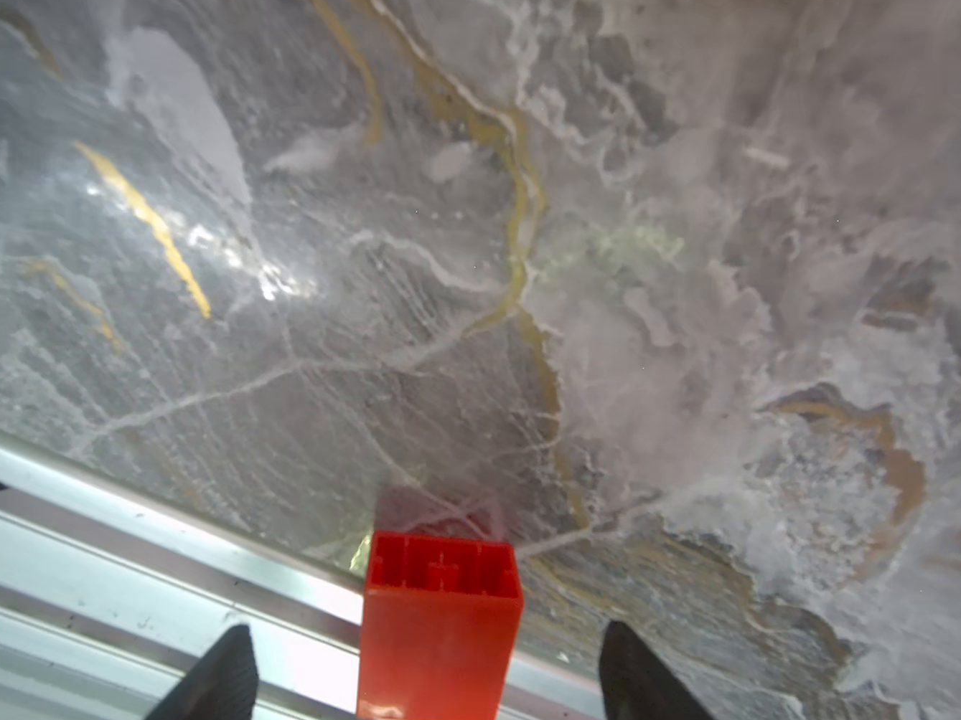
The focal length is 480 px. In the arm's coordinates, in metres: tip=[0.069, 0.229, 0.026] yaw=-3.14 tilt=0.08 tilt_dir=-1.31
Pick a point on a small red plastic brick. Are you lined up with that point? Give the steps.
Small red plastic brick: at (438, 589)
Where the gripper would land: (423, 637)
Gap right in the image ~ 0.002 m
Gap up in the image ~ 0.008 m
Image right, in the arm's axes = (cos(yaw), sin(yaw)) = (cos(-3.14), sin(-3.14)) = (-1.000, -0.002)
Image up, in the arm's axes = (-sin(yaw), cos(yaw)) = (0.002, -1.000)
Move = gap right * image right + gap up * image up = 0.002 * (-1.000, -0.002) + 0.008 * (0.002, -1.000) = (-0.002, -0.008) m
New position = tip + move = (0.069, 0.229) + (-0.002, -0.008) = (0.067, 0.221) m
Length of the move = sqrt((-0.002)**2 + (-0.008)**2) = 0.008 m
Lined up (within 0.02 m)? 0.008 < 0.02, so yes
